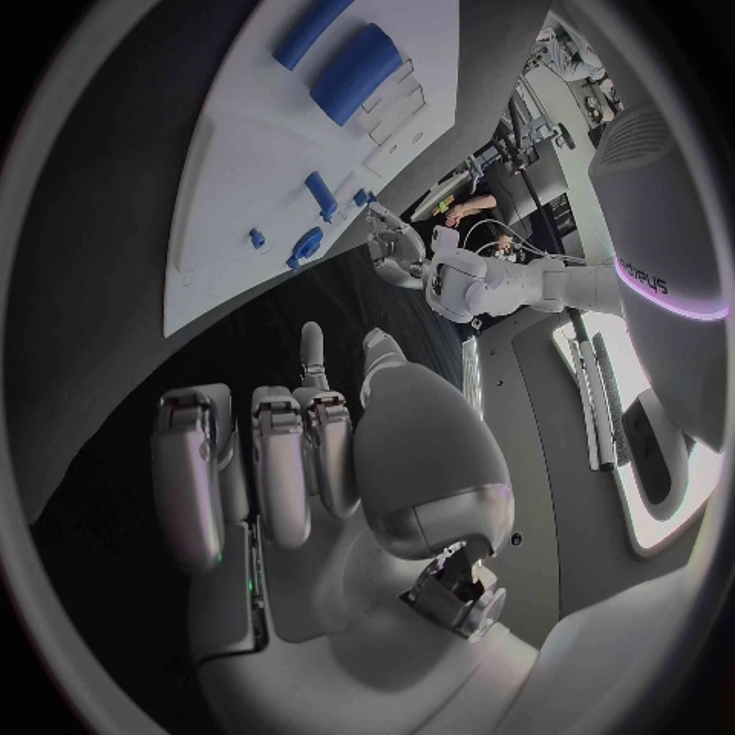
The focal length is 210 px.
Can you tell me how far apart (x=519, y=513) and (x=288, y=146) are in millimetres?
1705

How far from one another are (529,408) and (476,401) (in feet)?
1.934

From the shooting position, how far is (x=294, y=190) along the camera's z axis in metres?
0.170

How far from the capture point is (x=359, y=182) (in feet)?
0.875

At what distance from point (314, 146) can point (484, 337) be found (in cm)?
301.8

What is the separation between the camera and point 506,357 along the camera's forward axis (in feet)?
6.703

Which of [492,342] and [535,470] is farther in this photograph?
[492,342]

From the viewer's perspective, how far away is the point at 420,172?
43.0 centimetres

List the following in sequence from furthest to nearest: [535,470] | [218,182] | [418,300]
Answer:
1. [418,300]
2. [535,470]
3. [218,182]

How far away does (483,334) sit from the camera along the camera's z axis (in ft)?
8.663

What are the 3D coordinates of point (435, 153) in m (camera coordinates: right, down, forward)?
(0.175, -0.406, 0.369)

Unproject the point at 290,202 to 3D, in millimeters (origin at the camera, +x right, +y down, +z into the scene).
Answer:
(-76, -139, 183)

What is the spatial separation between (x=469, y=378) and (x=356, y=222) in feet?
7.418

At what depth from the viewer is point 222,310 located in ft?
0.935

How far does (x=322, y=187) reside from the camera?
0.169 metres

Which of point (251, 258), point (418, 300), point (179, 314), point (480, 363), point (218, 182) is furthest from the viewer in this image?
point (480, 363)

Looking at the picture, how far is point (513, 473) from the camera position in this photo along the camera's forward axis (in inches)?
47.62

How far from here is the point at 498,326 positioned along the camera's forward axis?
8.140 ft

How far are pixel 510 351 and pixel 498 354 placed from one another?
0.546ft

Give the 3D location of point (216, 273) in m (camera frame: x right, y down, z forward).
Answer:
(-0.164, -0.085, 0.188)

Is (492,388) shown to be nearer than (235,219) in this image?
No

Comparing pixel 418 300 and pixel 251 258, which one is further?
pixel 418 300

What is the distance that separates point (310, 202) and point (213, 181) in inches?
5.78
